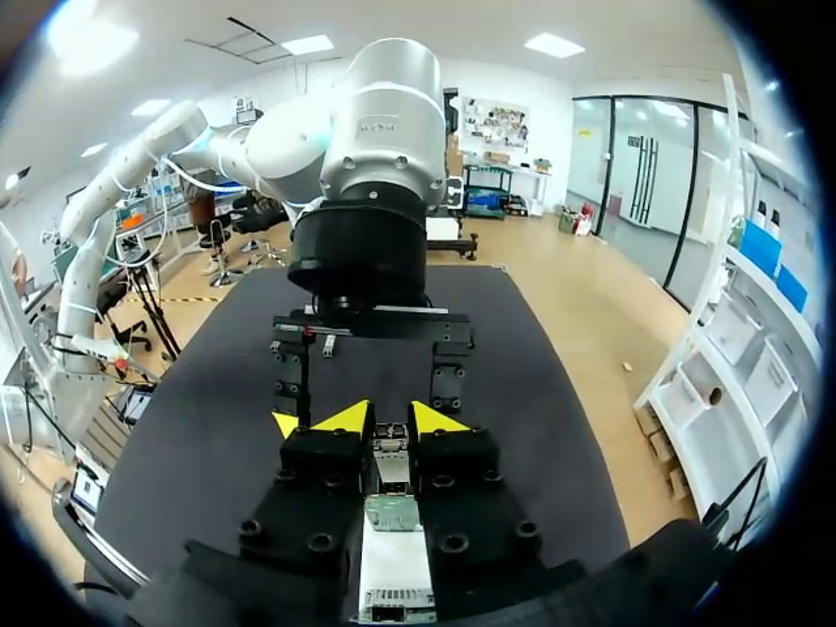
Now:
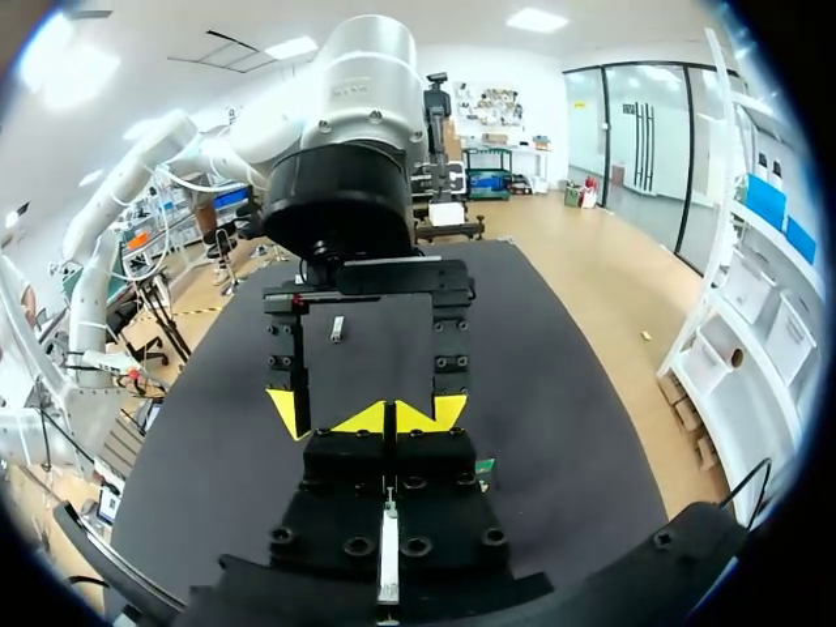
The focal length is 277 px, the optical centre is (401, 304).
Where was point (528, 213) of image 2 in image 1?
[521, 235]
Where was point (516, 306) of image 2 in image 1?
[503, 336]
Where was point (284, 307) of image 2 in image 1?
[294, 338]
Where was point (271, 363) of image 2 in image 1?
[277, 389]
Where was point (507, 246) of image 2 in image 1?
[500, 273]
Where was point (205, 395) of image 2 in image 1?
[195, 395]
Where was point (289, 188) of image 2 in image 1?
[320, 249]
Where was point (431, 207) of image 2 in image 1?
[427, 220]
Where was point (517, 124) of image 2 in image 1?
[521, 145]
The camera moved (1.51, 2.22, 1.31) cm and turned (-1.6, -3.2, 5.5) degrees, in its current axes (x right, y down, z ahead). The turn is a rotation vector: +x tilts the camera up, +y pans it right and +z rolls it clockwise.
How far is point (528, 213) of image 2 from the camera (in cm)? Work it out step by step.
In image 1: (521, 235)
Lens distortion: too large to triangulate
Depth: about 283.8 cm
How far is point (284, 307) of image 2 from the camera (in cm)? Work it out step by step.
In image 1: (294, 338)
Lens distortion: small
Without the rotation = (294, 338) rotated by (1.6, 3.2, -5.5) degrees = (315, 339)
Disparity in y = 339 - 307 = 32 px
Pixels from centre = 339 - 304 = 35 px
Depth = (focal length * move down - pixels from centre * move ahead) / disparity = (277 * 2.22 - 35 * 1.31) / 32 = (614.94 - 45.85) / 32 = 569.09 / 32 = 17.8 cm
